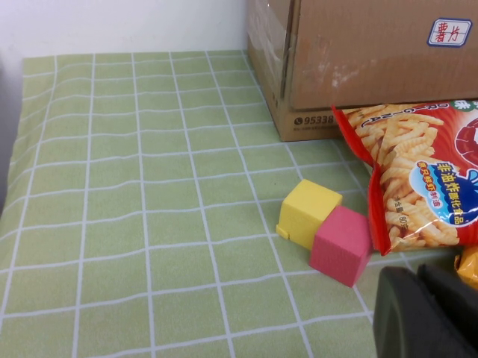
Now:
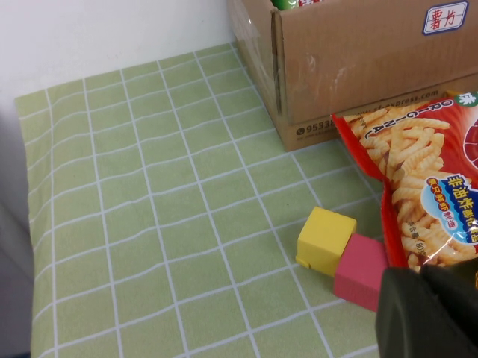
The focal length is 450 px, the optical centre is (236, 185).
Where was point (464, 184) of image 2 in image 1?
[452, 171]
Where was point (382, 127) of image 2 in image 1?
[378, 118]
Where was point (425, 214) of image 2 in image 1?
[412, 191]
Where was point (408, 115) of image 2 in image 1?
[405, 111]
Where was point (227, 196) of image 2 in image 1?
[216, 168]
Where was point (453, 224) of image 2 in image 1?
[438, 204]
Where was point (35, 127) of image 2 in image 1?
[37, 85]
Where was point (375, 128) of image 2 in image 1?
[372, 118]
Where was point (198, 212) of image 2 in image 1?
[185, 176]
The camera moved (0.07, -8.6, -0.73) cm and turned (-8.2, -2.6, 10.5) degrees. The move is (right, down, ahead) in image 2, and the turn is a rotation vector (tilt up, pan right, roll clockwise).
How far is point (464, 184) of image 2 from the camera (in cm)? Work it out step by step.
Match in image 1: (452, 171)
Lens distortion: small
Without the rotation = (452, 171) rotated by (8.2, 2.6, -10.5) degrees = (470, 62)
Disparity in y = 62 - 184 = -122 px
Pixels from centre = 62 - 185 = -123 px
Depth = (focal length * move down - pixels from centre * move ahead) / disparity = (450 * (-8.6) - (-123) * (-0.73)) / (-122) = (-3870 - 89.79) / (-122) = -3959.79 / (-122) = 32.5 cm
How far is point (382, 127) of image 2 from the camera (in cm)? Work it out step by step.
Match in image 1: (378, 118)
Lens distortion: small
Without the rotation = (378, 118) rotated by (8.2, 2.6, -10.5) degrees = (385, 21)
Disparity in y = 21 - 127 = -106 px
Pixels from centre = 21 - 185 = -164 px
Depth = (focal length * move down - pixels from centre * move ahead) / disparity = (450 * (-8.6) - (-164) * (-0.73)) / (-106) = (-3870 - 119.72) / (-106) = -3989.72 / (-106) = 37.6 cm
